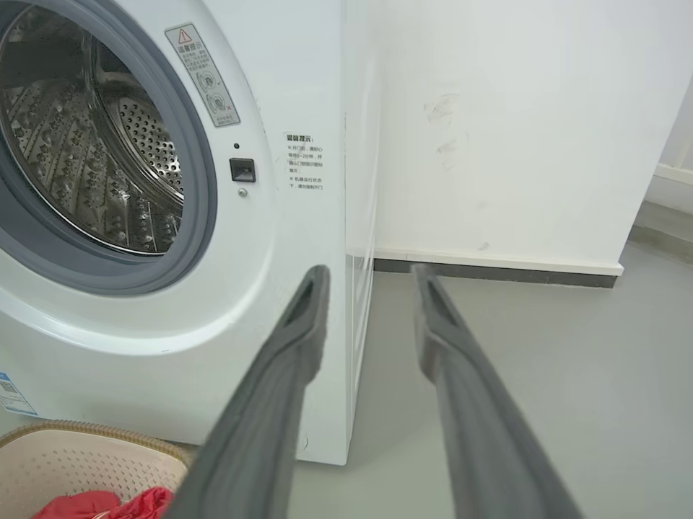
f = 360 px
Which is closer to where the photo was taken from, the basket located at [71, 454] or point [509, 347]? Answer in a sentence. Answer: Comparing the basket located at [71, 454] and point [509, 347], the smaller distance from the camera belongs to the basket located at [71, 454].
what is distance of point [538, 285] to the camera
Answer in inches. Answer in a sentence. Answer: Point [538, 285] appears at a camera distance of 39.3 in.
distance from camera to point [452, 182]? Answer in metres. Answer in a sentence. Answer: From the viewpoint of this photo, point [452, 182] is 0.906 m away.
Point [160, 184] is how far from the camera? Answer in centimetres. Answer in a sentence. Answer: Looking through the camera, point [160, 184] is about 77.8 cm away.
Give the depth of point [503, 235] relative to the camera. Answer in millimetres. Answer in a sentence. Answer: The camera sees point [503, 235] at a depth of 949 mm.
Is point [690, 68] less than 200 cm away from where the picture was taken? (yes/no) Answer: Yes
